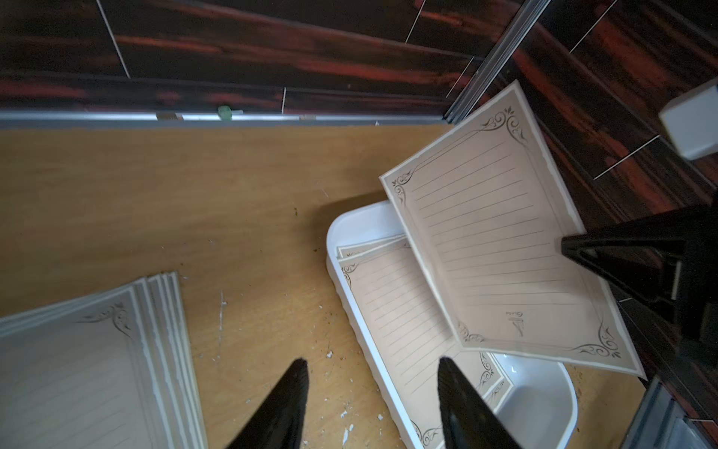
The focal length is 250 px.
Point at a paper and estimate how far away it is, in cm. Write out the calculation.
Position in the image: (482, 201)
Opposite edges: (435, 295), (582, 227)
Size in pixels = √((582 - 435)² + (295 - 227)²) = 162 px
True size ≈ 16.5 cm
Depth = focal length × true size / size in pixels = 250 × 16.5 / 162 = 25.5 cm
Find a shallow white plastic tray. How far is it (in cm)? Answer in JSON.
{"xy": [537, 414], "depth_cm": 33.3}
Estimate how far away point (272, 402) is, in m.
0.07
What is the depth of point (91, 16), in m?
0.28
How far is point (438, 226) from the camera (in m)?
0.29
